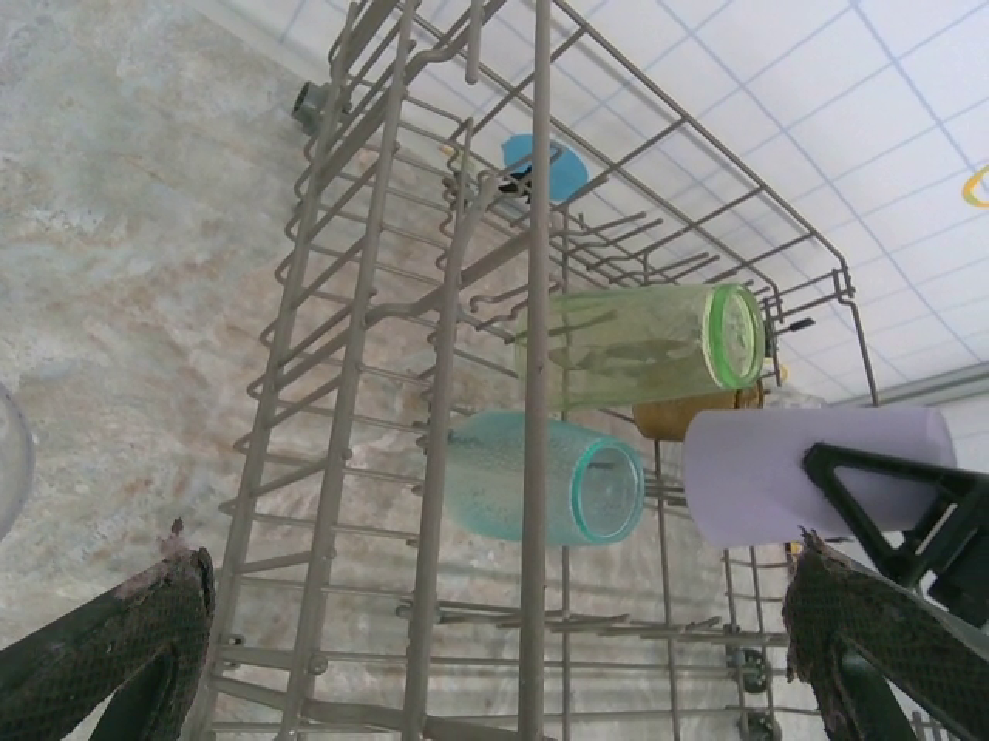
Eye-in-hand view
(1) Measuring the gap starting at the lilac cup @ [804, 471] and ending at the gripper, which direction would the ruler point, from the camera's view, right or left?
Solution: left
(2) Suppose a bug flipped the camera feed horizontally. Would the lilac cup @ [804, 471] then show up to the right or left of the teal cup @ [566, 482]?
Solution: left
